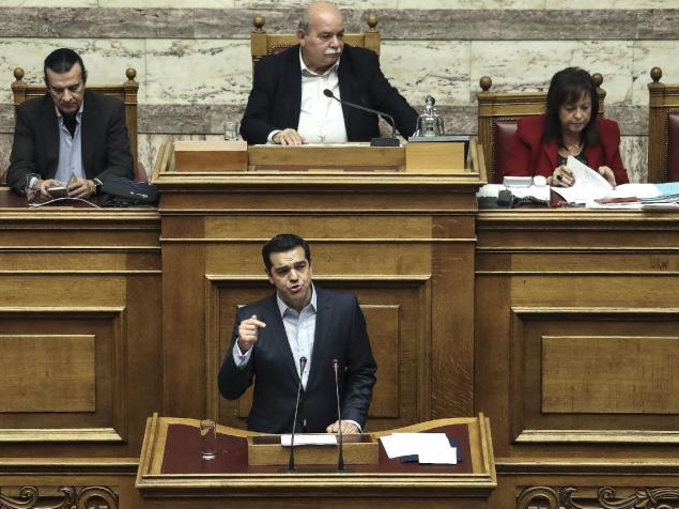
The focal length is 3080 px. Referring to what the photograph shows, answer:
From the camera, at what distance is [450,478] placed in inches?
320

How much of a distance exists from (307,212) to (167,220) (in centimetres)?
45

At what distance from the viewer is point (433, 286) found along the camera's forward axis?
31.9 ft

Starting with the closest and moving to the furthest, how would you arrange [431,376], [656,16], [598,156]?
[431,376]
[598,156]
[656,16]

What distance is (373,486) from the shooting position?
26.5 feet

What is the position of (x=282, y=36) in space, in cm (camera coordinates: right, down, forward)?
(-24, -92, 1308)

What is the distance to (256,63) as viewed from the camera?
1272cm

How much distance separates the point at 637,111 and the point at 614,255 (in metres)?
5.80

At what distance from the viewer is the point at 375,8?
15530 millimetres

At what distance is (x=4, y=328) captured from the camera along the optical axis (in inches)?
392

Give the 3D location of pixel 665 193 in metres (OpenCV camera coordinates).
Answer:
(1.07, -0.20, 10.09)

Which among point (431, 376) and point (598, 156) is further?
point (598, 156)

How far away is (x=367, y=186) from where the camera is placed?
964 cm

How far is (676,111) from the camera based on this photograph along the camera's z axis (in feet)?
41.4

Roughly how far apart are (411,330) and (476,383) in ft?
0.97

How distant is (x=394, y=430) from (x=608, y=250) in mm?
1205

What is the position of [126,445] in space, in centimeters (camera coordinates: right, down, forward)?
(-69, 62, 1000)

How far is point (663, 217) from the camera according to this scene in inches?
386

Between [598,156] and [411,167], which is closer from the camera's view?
[411,167]

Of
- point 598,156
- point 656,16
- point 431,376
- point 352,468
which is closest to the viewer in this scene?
point 352,468

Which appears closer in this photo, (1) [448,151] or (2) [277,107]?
(1) [448,151]

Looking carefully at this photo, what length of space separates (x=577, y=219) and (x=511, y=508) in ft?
3.14

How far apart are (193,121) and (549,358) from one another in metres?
6.03
